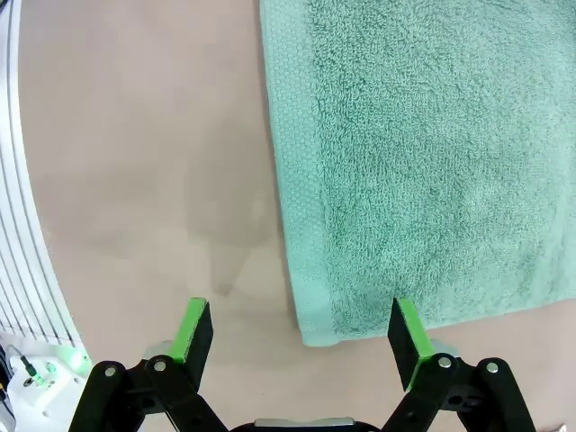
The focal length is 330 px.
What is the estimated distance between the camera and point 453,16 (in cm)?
11.1

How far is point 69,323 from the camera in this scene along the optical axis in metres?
0.346

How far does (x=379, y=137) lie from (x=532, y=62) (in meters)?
0.091

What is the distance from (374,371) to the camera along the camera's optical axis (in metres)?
0.171

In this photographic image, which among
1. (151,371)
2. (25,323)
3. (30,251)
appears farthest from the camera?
(25,323)

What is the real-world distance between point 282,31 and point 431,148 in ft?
0.261

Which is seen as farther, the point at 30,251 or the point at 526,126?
the point at 30,251

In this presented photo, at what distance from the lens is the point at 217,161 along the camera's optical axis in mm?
137

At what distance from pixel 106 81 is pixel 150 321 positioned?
5.00 inches

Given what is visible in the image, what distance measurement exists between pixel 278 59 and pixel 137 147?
7.3 centimetres

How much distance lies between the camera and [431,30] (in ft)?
0.374

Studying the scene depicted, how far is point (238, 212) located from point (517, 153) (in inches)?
5.34

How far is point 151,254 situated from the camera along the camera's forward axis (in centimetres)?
15.2

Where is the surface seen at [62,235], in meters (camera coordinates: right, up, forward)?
(-0.126, -0.008, 0.152)

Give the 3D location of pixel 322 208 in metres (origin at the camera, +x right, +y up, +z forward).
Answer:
(0.014, 0.005, 0.142)

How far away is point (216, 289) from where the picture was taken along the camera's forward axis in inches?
6.16

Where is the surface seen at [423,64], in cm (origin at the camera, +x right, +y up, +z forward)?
(5.6, 6.6, 12.0)

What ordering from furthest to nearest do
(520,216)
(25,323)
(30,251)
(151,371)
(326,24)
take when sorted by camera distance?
(25,323), (30,251), (520,216), (326,24), (151,371)

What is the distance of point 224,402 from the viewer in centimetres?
18.4

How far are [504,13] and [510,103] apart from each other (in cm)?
4.5

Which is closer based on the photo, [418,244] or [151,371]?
[151,371]

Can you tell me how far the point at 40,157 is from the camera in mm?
138
